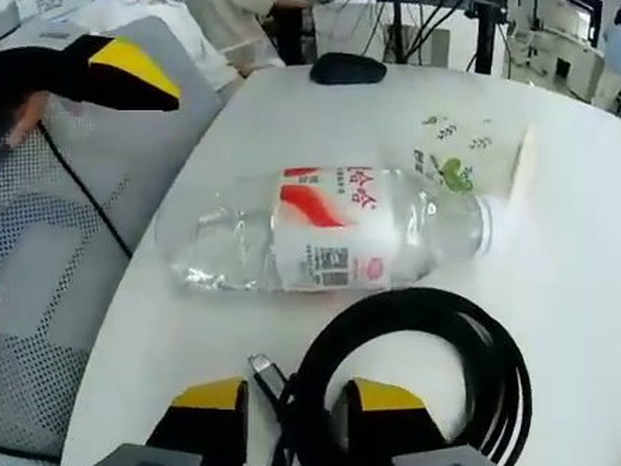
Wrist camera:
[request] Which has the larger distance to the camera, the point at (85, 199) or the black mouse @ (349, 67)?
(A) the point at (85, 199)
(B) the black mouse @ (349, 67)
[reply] B
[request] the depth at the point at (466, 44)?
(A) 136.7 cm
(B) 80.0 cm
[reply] A
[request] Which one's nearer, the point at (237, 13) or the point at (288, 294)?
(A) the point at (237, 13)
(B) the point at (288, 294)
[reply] B
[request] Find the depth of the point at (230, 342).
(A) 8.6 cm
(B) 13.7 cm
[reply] B
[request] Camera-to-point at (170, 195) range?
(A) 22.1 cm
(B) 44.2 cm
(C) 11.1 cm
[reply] A
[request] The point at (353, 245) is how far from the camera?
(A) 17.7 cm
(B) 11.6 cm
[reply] B
